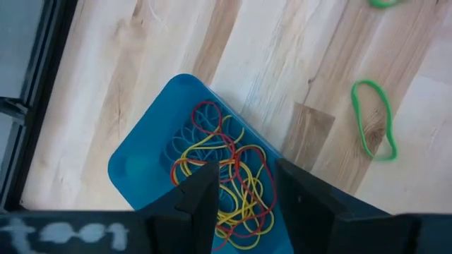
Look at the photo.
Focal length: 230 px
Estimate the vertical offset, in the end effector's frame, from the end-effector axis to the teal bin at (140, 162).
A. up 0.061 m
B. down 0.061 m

B.

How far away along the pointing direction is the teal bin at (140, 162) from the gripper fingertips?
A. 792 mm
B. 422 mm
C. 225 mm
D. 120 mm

D.

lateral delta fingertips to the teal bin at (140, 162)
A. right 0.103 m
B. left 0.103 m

B.

